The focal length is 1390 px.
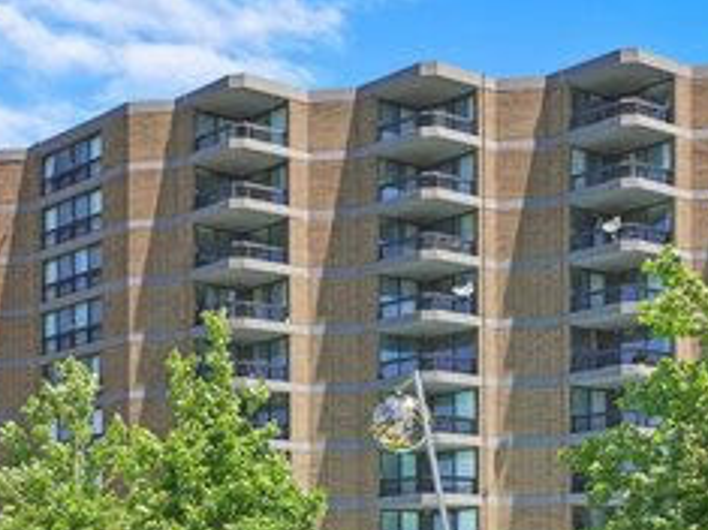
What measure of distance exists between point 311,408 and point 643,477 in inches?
1272

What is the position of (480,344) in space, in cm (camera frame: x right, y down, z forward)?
(475, 303, 5266)

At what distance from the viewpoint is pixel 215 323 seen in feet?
93.8

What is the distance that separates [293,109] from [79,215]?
11.6 m

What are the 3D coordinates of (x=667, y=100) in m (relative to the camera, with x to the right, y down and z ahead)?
(11.67, -6.12, 52.80)

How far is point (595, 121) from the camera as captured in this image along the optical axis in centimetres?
5322

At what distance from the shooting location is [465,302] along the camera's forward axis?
5372 centimetres

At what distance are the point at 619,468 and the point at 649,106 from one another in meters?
31.4

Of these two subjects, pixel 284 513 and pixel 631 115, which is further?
pixel 631 115

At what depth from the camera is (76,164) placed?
201 feet

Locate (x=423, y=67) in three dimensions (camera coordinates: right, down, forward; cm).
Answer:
(256, -736, 5240)

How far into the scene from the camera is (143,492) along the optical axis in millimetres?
28740

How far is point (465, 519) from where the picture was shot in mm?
51827

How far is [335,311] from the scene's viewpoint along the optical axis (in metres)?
54.5

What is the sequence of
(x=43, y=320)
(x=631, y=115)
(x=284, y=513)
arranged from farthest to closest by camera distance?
1. (x=43, y=320)
2. (x=631, y=115)
3. (x=284, y=513)

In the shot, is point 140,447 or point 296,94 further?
point 296,94

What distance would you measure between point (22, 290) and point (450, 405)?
22.0 meters

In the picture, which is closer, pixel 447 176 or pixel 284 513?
pixel 284 513

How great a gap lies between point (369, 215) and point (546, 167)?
278 inches

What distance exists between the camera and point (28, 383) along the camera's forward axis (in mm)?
62329

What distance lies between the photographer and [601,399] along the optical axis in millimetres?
51971

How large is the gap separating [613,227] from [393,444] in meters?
32.2

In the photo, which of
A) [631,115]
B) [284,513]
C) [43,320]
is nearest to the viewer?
[284,513]
